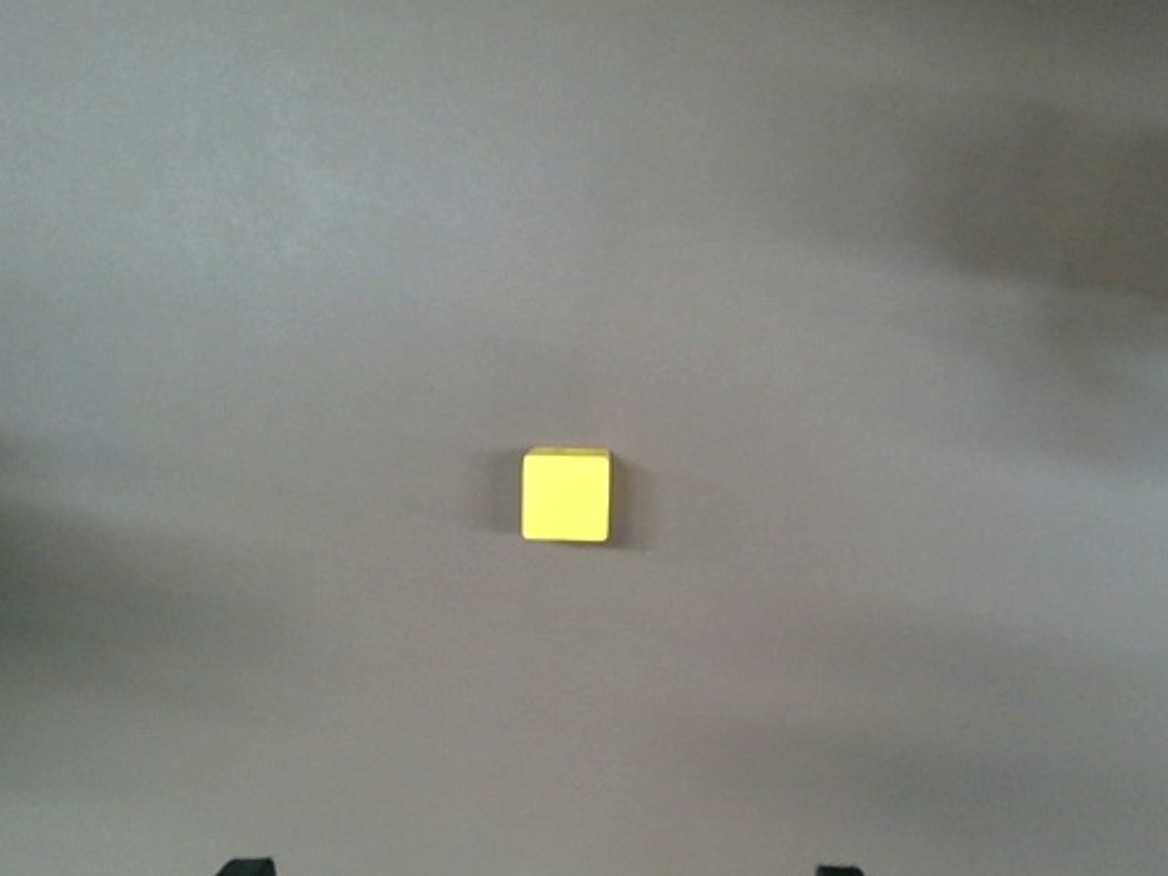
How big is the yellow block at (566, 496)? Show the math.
Real size ≈ 5.2 cm
Opposite edges: (566, 449), (566, 539)
Size in the image = 539 - 449 = 90 px
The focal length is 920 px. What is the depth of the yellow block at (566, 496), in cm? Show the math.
Depth = focal length * real size / size in the image = 920 * 5.2 / 90 = 53.2 cm
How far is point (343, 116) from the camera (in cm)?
53.4
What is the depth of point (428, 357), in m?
0.562
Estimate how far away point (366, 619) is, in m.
0.600
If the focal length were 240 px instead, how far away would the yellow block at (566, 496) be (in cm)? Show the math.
Depth = focal length * real size / size in the image = 240 * 5.2 / 90 = 13.9 cm
